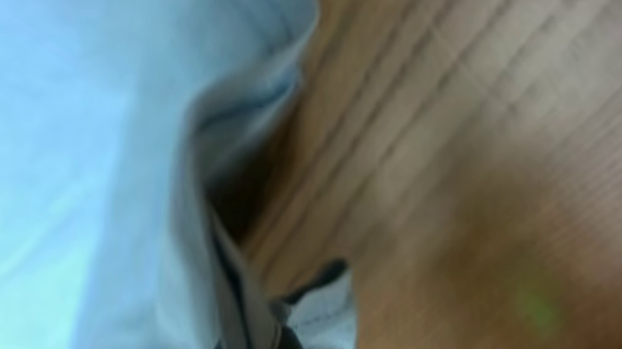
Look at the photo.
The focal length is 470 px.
- point (341, 111) observed depth: 13 centimeters.
- point (513, 180) to point (341, 111) dist: 6 centimeters.
- point (513, 180) depth: 14 centimeters.
- extra depth of point (562, 184) over point (259, 6): 3 centimeters.
- point (263, 173) camera depth: 14 centimeters.
- measured depth of point (39, 183): 15 centimeters.
- distance from camera to point (593, 198): 15 centimeters.
